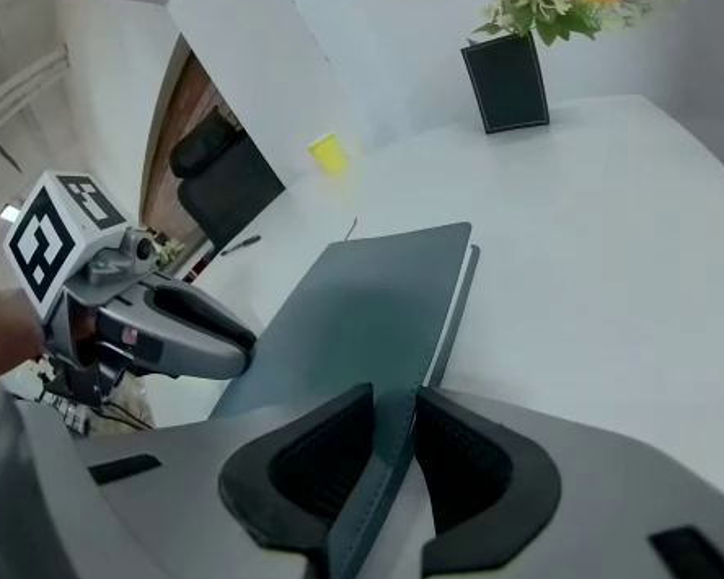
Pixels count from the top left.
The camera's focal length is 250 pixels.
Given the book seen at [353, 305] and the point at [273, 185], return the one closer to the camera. That would be the book seen at [353, 305].
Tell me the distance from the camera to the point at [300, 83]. I'd say 44.0 cm.
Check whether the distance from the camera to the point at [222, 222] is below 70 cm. no
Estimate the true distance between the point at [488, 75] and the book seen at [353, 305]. I get 31.4 cm.
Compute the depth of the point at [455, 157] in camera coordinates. I'd estimate 26.8 cm.
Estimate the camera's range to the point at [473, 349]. The point at [473, 349] sits about 11.6 cm away.
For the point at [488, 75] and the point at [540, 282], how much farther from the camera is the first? Just about 9.2 cm.
